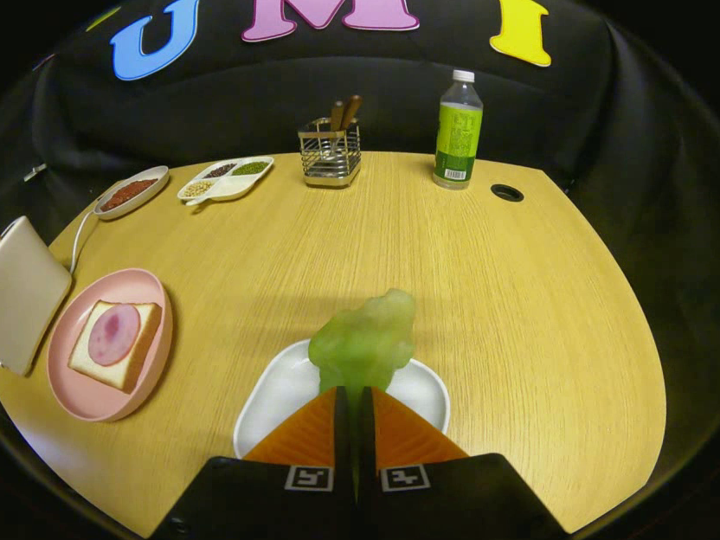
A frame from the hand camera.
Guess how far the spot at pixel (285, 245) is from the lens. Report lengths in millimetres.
Roughly 332 millimetres.
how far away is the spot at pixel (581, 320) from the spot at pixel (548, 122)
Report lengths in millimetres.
About 613 millimetres, straight-line.
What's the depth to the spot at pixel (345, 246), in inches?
Roughly 12.9 inches.
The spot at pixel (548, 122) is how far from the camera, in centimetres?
50.4 centimetres from the camera.
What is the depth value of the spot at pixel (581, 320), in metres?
I'd estimate 0.231 metres.
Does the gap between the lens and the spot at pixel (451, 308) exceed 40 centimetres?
no
